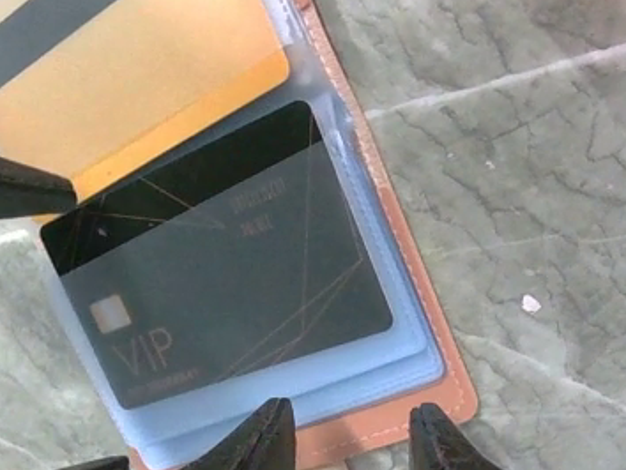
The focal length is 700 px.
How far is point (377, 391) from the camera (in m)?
0.17
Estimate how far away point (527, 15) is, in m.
0.14
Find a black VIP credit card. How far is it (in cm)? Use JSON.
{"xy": [216, 267], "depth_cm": 16.8}
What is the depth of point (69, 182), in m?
0.16
